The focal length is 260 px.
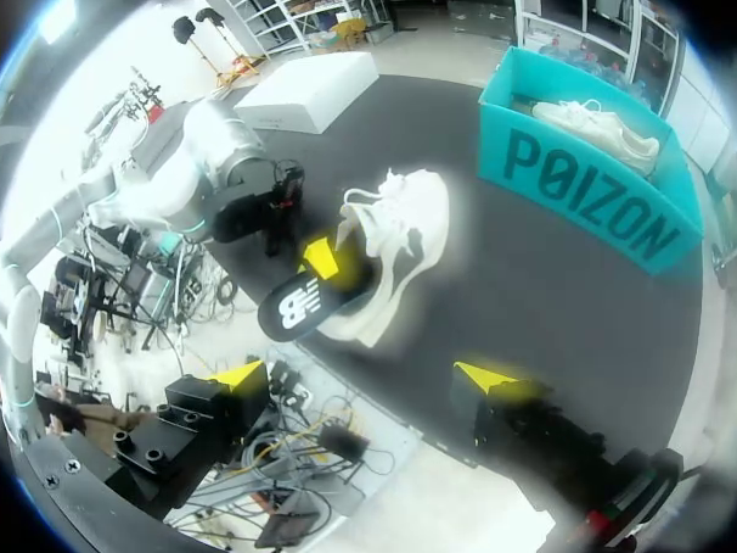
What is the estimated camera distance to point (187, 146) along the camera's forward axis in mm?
283

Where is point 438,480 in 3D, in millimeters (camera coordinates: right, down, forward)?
(293, 840, 785)

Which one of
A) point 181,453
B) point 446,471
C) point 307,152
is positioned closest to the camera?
point 181,453

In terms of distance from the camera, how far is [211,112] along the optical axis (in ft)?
0.925

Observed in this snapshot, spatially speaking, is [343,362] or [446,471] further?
[446,471]

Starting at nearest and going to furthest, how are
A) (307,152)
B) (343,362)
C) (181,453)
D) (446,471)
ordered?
(181,453)
(343,362)
(307,152)
(446,471)

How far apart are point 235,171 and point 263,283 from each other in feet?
0.780

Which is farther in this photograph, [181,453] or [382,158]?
[382,158]

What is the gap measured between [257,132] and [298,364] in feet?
3.078

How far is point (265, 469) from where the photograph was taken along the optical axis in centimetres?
75.4

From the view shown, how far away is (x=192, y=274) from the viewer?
1.647 metres

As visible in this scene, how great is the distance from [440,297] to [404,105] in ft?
1.541

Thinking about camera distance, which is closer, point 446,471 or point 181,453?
point 181,453

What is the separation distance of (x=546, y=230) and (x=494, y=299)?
0.149 m

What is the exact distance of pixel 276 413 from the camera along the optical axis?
3.258 ft

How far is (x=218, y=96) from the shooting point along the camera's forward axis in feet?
3.249

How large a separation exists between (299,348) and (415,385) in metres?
0.869

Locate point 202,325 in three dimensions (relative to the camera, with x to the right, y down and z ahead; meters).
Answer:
(-1.129, 0.340, 1.471)

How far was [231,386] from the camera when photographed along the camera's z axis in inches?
2.83

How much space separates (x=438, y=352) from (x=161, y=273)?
201.4 cm

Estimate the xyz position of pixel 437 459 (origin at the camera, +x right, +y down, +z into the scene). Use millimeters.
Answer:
(281, 739, 820)

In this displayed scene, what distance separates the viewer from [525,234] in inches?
13.50

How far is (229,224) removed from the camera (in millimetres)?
254
